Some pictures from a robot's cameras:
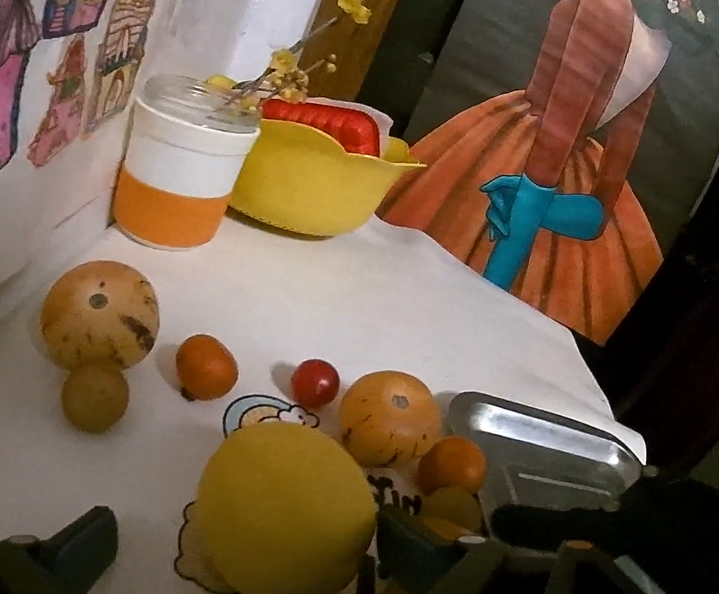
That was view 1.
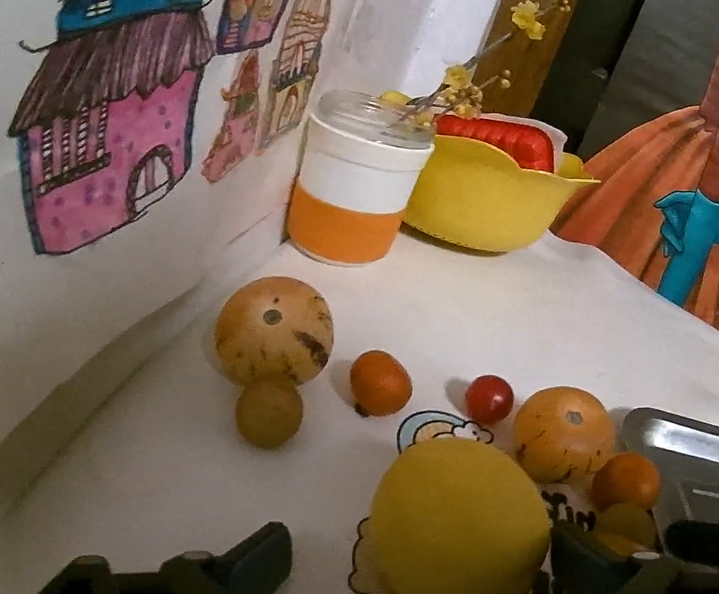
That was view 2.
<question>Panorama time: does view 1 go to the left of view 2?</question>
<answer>no</answer>
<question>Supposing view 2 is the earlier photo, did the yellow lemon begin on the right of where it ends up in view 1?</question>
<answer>yes</answer>
